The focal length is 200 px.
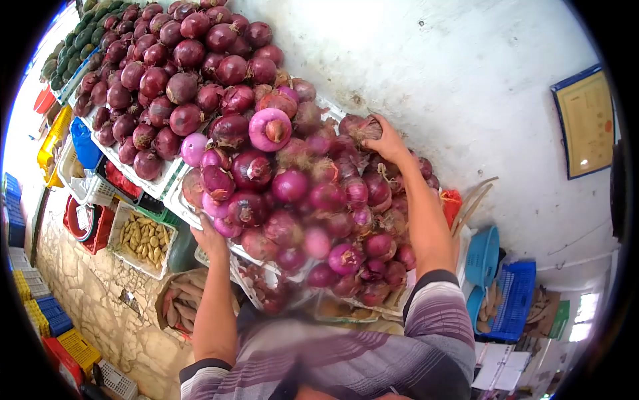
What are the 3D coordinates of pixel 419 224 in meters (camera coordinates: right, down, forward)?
(0.221, 0.068, 0.387)

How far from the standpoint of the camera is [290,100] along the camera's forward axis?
48.3cm

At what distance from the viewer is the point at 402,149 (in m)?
0.458

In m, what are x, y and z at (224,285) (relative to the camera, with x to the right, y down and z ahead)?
(-0.207, 0.213, 0.400)

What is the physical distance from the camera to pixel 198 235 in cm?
44.6

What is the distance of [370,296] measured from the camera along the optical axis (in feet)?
1.845

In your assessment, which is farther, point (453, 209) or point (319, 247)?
point (453, 209)

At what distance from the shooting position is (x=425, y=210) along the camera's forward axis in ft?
1.288

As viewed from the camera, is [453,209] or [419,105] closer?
[419,105]

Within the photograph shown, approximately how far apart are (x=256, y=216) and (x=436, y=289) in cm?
37.8

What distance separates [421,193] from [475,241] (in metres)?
0.879

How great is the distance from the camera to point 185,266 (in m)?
1.019

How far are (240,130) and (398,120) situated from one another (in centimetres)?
54.3

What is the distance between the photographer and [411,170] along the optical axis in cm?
43.8

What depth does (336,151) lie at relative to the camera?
61.5 cm

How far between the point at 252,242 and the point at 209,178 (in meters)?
0.195

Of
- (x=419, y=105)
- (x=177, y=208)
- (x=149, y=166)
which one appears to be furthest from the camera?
(x=419, y=105)

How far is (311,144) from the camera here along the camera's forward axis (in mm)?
564

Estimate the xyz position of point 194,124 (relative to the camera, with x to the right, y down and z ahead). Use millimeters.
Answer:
(-283, -160, 400)

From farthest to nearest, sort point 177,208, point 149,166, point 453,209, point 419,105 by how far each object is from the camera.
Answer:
point 453,209 > point 419,105 > point 177,208 > point 149,166

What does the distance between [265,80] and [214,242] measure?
18.09 inches

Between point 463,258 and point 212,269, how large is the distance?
4.009 ft
